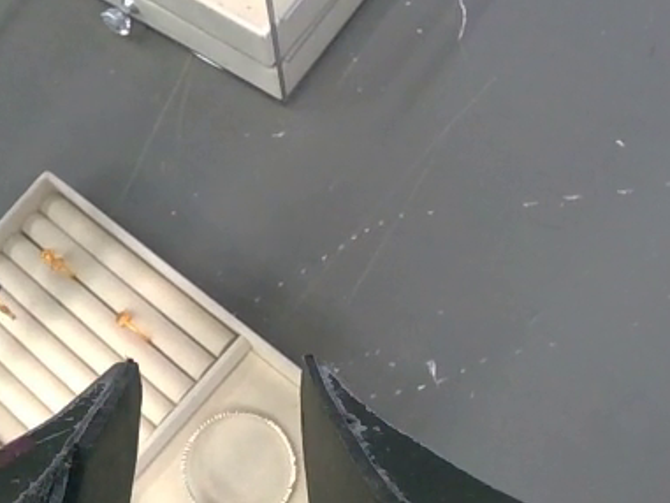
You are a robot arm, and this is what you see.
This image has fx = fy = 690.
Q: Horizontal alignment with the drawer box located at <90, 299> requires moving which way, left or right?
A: left
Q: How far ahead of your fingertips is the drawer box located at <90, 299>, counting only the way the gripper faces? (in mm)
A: about 156 mm
